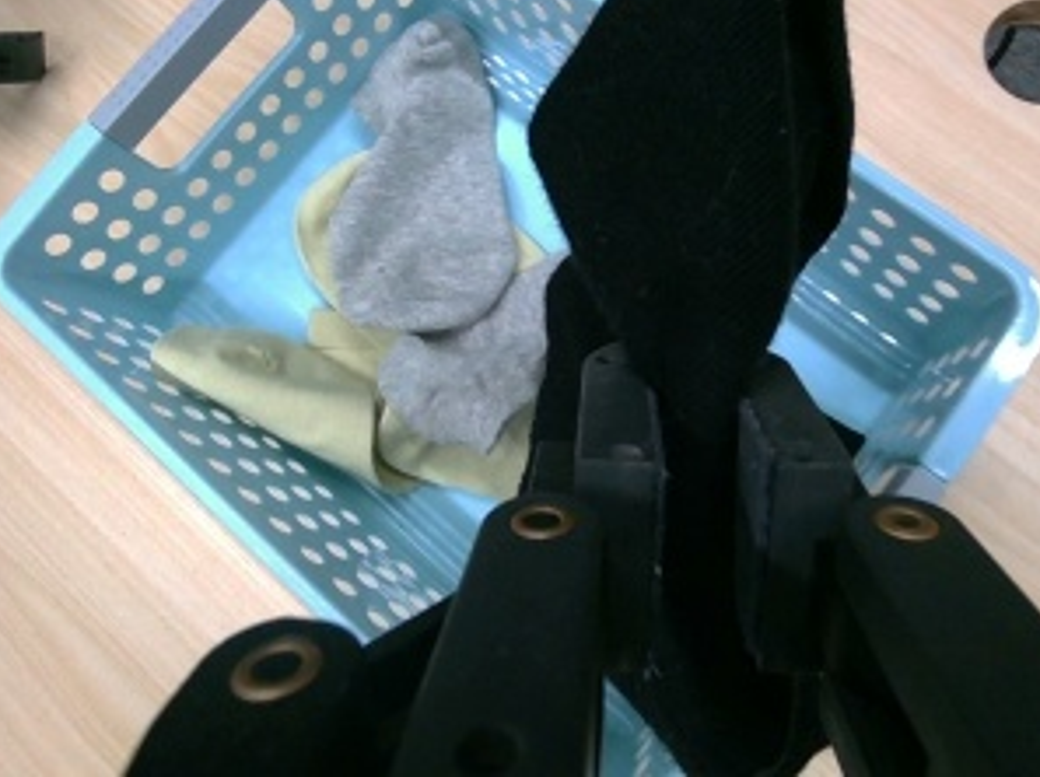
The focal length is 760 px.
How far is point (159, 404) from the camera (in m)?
0.260
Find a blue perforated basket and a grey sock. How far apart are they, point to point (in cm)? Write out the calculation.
Blue perforated basket: at (138, 246), depth ~ 30.0 cm
Grey sock: at (421, 250), depth ~ 30.4 cm
Gap in the image plane ~ 11.2 cm
Depth gap = 30.4 - 30.0 = 0.4 cm
Distance = sqrt(gap in the image plane**2 + depth gap**2) = sqrt(11.2**2 + 0.4**2) = 11.2 cm
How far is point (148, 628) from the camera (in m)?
0.315
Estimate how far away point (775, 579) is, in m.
0.080
